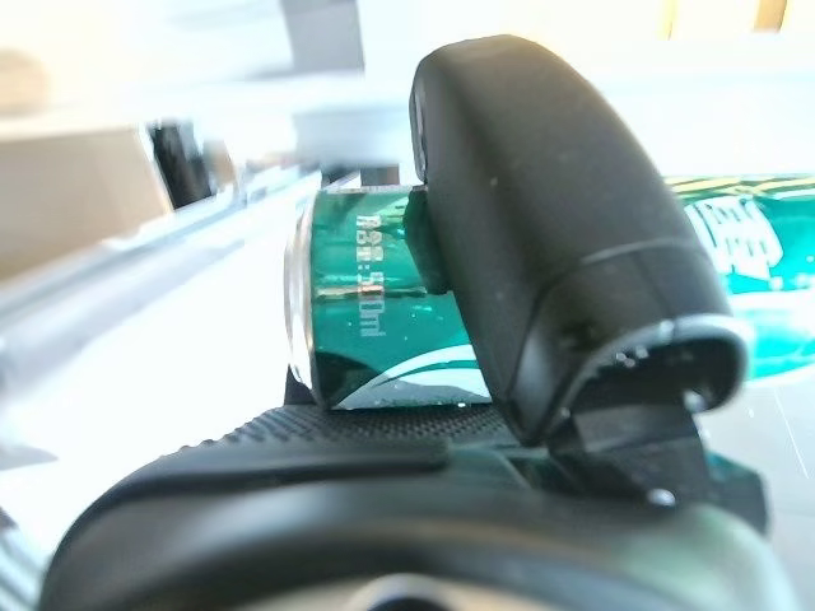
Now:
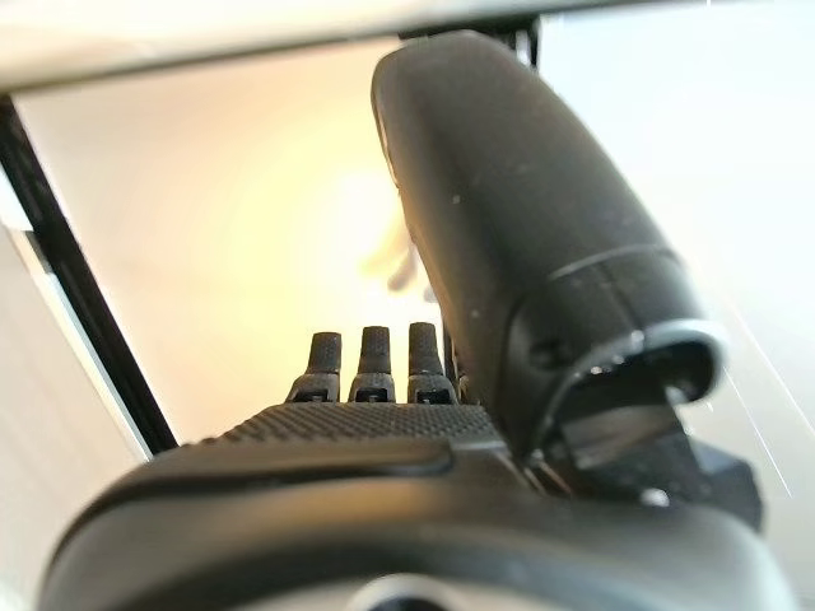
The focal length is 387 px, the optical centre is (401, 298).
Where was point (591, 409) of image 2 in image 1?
on the gripper
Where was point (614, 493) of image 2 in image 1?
on the gripper
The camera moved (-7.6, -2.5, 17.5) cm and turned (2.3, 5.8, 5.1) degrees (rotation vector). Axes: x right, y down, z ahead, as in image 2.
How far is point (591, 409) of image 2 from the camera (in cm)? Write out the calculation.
Same point in image 1: it moves with the camera, so can't triangulate
Estimated depth ≈ 5.3 cm
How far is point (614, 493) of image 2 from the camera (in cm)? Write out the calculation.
Same point in image 1: it moves with the camera, so can't triangulate
Estimated depth ≈ 4.8 cm
